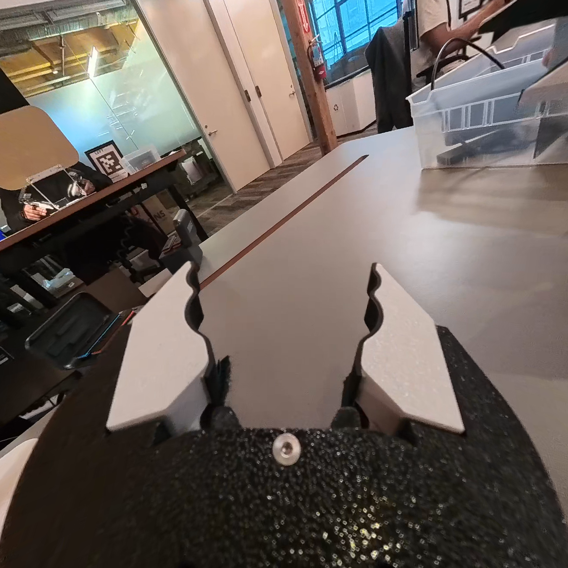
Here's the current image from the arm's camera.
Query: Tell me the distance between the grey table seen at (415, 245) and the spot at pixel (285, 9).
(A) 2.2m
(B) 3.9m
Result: B
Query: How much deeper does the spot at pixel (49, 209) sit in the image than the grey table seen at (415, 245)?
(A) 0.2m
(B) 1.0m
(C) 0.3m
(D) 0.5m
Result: B
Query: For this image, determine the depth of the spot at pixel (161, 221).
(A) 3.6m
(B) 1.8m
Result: A
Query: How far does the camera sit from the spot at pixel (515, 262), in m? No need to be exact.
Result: 0.2m
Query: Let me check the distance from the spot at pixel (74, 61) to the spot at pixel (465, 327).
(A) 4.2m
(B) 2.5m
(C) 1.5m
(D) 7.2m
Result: A
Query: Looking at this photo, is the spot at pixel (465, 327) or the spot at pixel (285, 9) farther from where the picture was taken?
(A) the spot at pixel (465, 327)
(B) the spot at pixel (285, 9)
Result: B
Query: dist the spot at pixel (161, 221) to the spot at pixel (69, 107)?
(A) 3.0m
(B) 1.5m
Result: B
